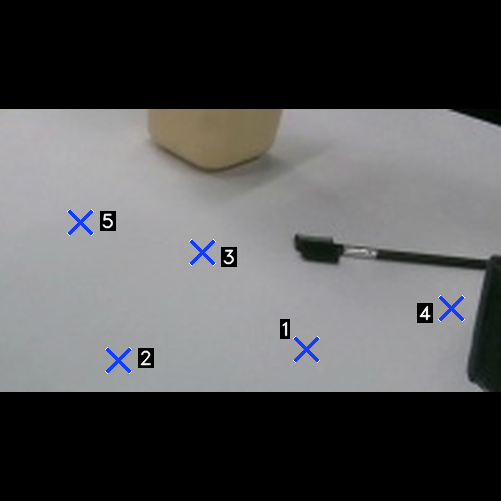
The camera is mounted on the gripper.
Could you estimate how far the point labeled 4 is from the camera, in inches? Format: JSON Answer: {"answer_in": 12.9}
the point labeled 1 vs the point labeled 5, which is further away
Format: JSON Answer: {"answer": "point labeled 5"}
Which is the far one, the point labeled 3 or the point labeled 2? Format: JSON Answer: {"answer": "point labeled 3"}
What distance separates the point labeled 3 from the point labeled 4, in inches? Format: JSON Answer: {"answer_in": 5.6}
